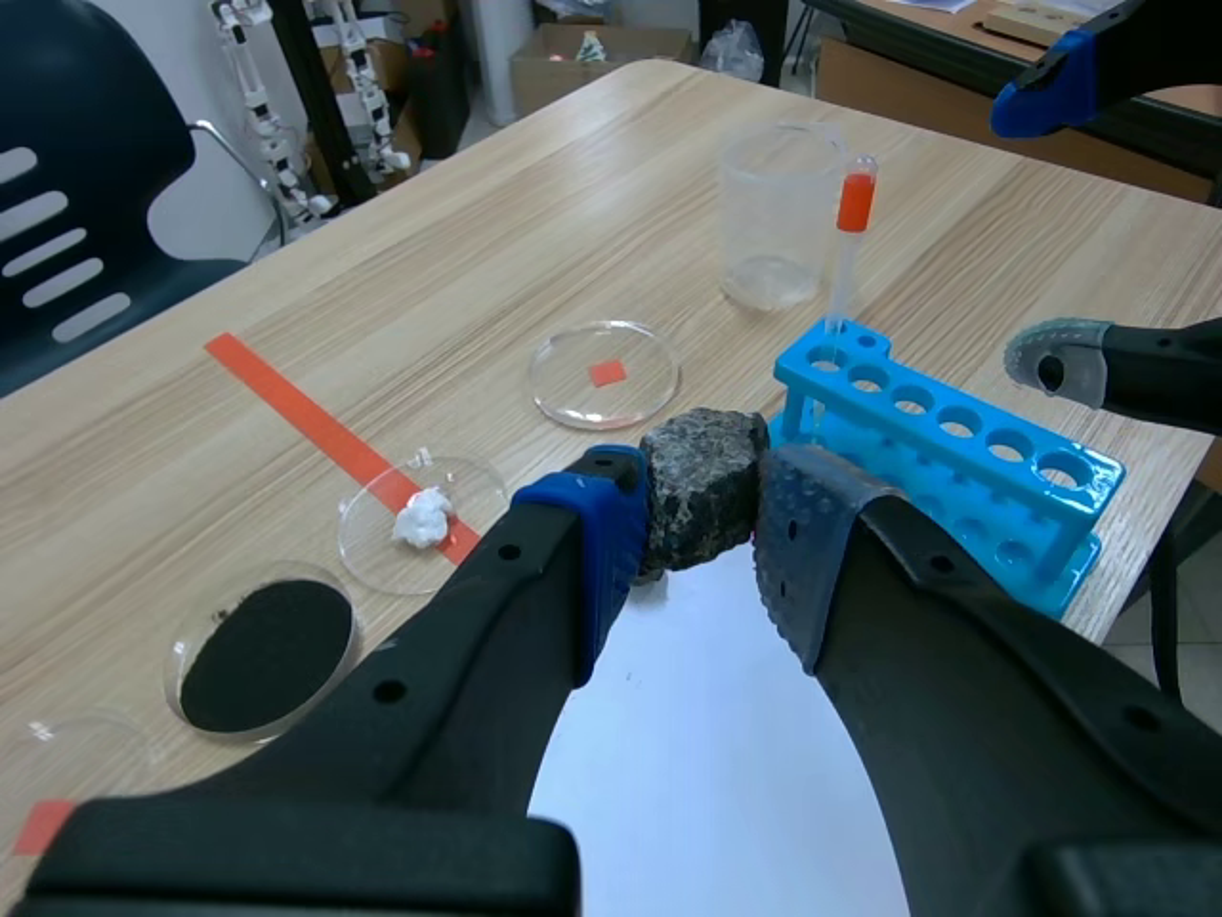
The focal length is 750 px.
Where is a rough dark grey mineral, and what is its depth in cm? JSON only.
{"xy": [701, 453], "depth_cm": 14.6}
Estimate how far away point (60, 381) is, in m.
0.500
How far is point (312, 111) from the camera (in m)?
1.830
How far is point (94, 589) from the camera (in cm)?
38.7
